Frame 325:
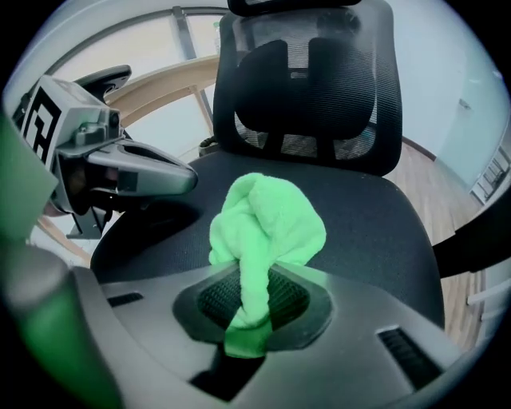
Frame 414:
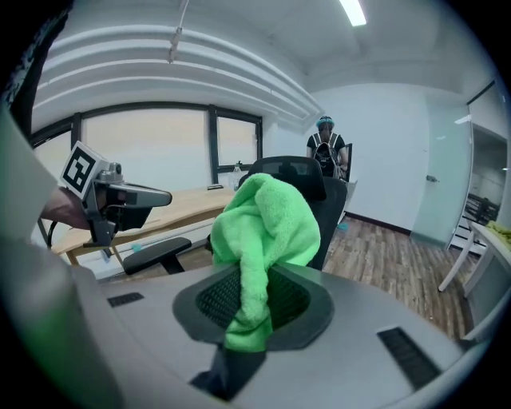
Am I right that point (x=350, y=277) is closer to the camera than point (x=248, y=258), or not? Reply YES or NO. NO.
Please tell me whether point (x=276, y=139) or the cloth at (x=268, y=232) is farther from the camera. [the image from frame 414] Point (x=276, y=139).
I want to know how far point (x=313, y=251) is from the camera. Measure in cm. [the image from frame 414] 11.1 cm.
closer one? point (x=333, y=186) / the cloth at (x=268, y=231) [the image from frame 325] The cloth at (x=268, y=231).
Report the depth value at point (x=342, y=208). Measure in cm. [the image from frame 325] 14.3 cm.
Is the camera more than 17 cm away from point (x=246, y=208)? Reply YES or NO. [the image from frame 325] NO.
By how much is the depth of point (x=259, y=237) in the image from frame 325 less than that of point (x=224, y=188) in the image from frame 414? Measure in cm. 99.1 cm.
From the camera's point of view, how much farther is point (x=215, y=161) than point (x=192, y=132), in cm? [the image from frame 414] 28.5 cm.
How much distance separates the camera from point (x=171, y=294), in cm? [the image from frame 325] 4.4 cm.
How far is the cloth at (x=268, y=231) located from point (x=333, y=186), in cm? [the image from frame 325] 15.1 cm.
